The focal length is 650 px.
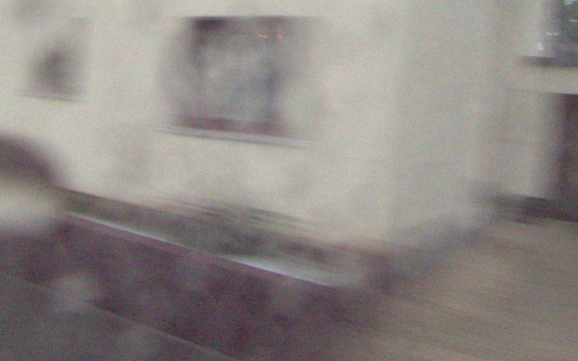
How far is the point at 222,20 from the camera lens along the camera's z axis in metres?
6.28

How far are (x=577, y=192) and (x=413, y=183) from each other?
7.51 m

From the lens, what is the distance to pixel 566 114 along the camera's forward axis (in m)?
11.9

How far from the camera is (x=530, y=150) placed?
39.8 feet

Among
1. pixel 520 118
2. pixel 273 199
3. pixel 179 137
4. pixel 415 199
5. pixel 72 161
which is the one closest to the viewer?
pixel 415 199

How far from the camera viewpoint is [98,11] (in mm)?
6795

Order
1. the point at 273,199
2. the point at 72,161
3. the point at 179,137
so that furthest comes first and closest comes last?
the point at 72,161 > the point at 179,137 > the point at 273,199

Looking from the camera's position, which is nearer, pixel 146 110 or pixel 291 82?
pixel 291 82

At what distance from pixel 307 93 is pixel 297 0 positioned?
824 mm

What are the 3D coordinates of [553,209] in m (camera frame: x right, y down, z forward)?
(4.61, 0.46, 12.02)

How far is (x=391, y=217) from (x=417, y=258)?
1.35 ft

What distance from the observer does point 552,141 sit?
39.3 feet

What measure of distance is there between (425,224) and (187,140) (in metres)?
2.36

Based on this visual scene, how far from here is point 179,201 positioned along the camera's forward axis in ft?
21.1

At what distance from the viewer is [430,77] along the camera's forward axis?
5.52m

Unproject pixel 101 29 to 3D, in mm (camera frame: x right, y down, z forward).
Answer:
(-2040, -1574, 6800)

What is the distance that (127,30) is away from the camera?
6.62 m

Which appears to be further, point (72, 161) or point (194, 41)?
point (72, 161)

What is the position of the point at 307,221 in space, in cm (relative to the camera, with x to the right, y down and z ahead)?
(15, 34, 583)

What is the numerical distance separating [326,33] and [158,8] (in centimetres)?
188

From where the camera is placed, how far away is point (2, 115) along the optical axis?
7.47 meters

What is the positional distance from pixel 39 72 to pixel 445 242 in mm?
4850

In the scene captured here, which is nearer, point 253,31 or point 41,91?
point 253,31
